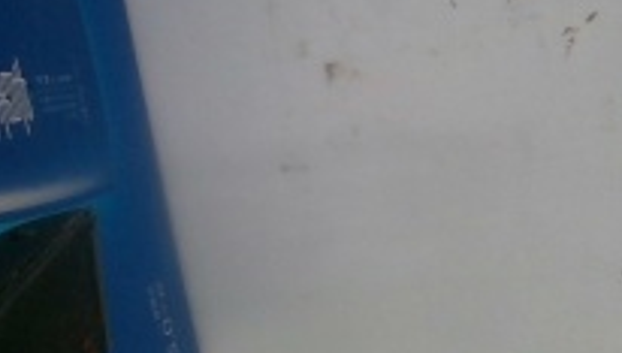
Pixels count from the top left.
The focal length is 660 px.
Input: For this image, determine the depth of the spot at [70, 333].
[A] 2 inches
[B] 3 inches
Output: B
Input: From where the camera stands, is the spot at [73, 351] or the spot at [400, 55] closer?
[A] the spot at [73, 351]
[B] the spot at [400, 55]
Output: A
Input: What is the distance between the camera and the spot at [230, 297]?
[A] 11 inches
[B] 42 inches
[C] 6 inches
[D] 21 inches
Output: A
Input: distance camera the spot at [300, 98]
[A] 5 inches
[B] 7 inches
[C] 10 inches
Output: C
Input: From where this photo was taken, how far away is the spot at [285, 348]?
[A] 11 inches
[B] 3 inches
[C] 6 inches
[D] 21 inches
Output: A
Input: At what distance from the camera does the spot at [342, 312] appear?
[A] 11 inches
[B] 18 inches
Output: A
Input: Any idea how far the spot at [300, 98] is from the spot at [230, 297]?
[A] 14 inches
[B] 7 inches
[C] 4 inches
[D] 29 inches
Output: C
